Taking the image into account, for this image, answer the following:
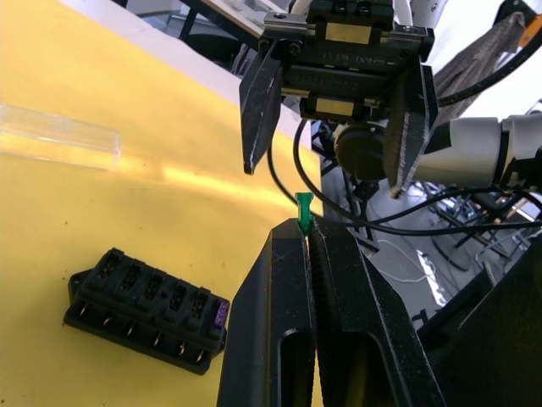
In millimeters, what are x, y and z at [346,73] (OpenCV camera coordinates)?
(39, -67, 167)

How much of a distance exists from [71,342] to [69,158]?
0.538 feet

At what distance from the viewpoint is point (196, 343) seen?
0.659 ft

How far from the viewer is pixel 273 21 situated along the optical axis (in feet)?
0.520

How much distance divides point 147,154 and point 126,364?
0.214 meters

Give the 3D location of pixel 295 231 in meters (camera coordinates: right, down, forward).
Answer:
(0.007, 0.006, 0.083)

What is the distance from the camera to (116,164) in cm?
30.8

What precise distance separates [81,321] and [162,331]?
45mm

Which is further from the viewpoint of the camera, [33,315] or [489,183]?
[489,183]

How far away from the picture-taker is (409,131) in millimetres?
132

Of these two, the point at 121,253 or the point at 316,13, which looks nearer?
the point at 316,13

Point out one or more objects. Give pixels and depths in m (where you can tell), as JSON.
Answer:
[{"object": "purple fuse", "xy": [220, 314], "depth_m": 0.215}, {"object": "clear cover", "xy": [59, 136]}]

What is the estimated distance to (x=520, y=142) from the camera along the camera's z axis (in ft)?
0.873

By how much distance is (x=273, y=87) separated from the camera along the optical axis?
14.8cm

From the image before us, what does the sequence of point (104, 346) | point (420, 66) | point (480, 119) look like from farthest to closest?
point (480, 119) → point (104, 346) → point (420, 66)

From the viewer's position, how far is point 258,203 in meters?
0.385

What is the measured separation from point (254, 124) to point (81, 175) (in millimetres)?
206

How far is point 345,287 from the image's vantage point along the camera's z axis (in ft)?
0.212
